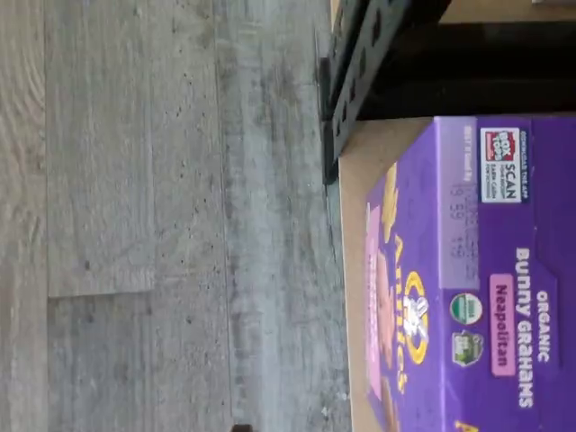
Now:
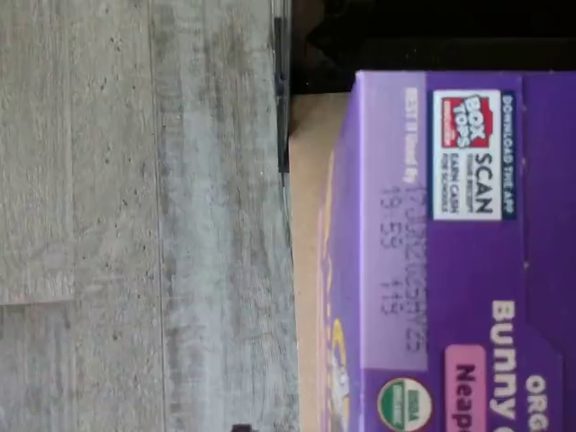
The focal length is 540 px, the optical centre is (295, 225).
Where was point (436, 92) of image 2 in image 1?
[482, 128]
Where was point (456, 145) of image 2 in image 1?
[494, 159]
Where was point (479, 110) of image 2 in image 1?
[507, 139]
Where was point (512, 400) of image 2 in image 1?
[528, 305]
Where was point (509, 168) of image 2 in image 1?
[525, 172]
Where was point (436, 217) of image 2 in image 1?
[483, 200]
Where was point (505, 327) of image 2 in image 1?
[524, 263]
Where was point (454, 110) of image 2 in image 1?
[492, 139]
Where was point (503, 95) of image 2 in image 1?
[521, 131]
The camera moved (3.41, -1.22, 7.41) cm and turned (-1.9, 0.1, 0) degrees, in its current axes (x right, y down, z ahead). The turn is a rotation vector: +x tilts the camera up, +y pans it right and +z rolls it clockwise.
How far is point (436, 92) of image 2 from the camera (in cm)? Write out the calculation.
Match in image 1: (482, 128)
Lens distortion: small
Without the rotation = (482, 128) rotated by (1.9, -0.1, 0) degrees = (482, 109)
Disparity in x = 482 - 436 = 46 px
Pixels from centre = 482 - 295 = 187 px
Depth = (focal length × move right - pixels from centre × move ahead) / disparity = (540 × 3.41 - 187 × 7.41) / 46 = (1841.4 - 1385.67) / 46 = 455.73 / 46 = 9.9 cm
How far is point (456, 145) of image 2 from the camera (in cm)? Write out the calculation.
Match in image 1: (494, 159)
Lens distortion: small
Without the rotation = (494, 159) rotated by (1.9, -0.1, 0) degrees = (494, 141)
Disparity in x = 494 - 456 = 38 px
Pixels from centre = 494 - 295 = 199 px
Depth = (focal length × move right - pixels from centre × move ahead) / disparity = (540 × 3.41 - 199 × 7.41) / 38 = (1841.4 - 1474.59) / 38 = 366.81 / 38 = 9.7 cm
